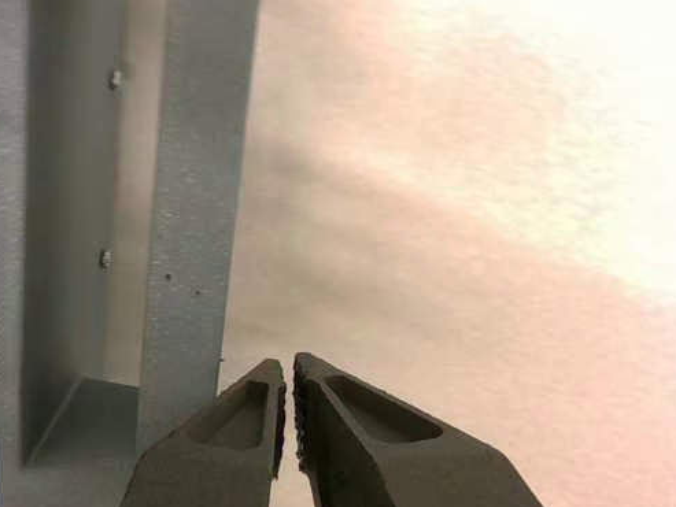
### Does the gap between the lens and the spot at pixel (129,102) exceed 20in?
no

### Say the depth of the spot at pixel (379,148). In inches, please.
7.8in or so.

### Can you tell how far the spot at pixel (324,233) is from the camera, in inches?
That's 7.9in.

